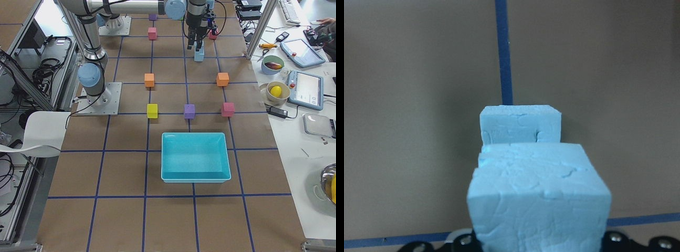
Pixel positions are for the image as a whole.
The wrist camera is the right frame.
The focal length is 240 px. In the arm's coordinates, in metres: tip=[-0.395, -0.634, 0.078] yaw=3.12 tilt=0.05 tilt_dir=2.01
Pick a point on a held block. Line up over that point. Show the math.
Held block: at (539, 202)
Where the gripper would land: (524, 172)
Offset right in the picture ≈ -0.002 m
Offset up in the picture ≈ 0.034 m, ignoring height (the point only appears below the landing spot because of the viewpoint)
Picture right, in the arm's axes = (cos(yaw), sin(yaw)) = (cos(3.12), sin(3.12)) = (-1.000, 0.022)
Picture up, in the arm's axes = (-sin(yaw), cos(yaw)) = (-0.022, -1.000)
Move = offset right × picture right + offset up × picture up = -0.002 × (-1.000, 0.022) + 0.034 × (-0.022, -1.000) = (0.001, -0.034) m
Goal = tip + move = (-0.395, -0.634) + (0.001, -0.034) = (-0.394, -0.668) m
Distance to move = √(0.001² + (-0.034)²) = 0.034 m
Lined up before moving (within 0.02 m)? 0.034 ≥ 0.02, so no
